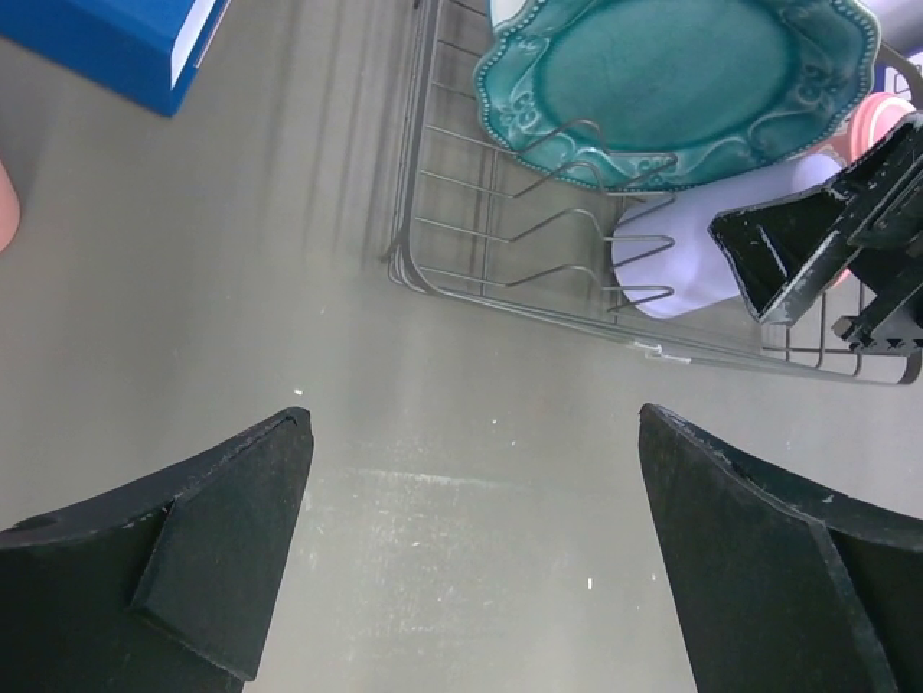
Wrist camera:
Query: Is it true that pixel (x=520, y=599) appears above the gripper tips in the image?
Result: no
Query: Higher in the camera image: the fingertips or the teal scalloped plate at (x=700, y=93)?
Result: the teal scalloped plate at (x=700, y=93)
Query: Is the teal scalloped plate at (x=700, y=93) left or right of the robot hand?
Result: right
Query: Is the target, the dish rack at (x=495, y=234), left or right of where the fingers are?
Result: right
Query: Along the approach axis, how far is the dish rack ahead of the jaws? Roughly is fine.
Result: 9 inches
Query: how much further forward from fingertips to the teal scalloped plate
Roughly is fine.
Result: 9 inches
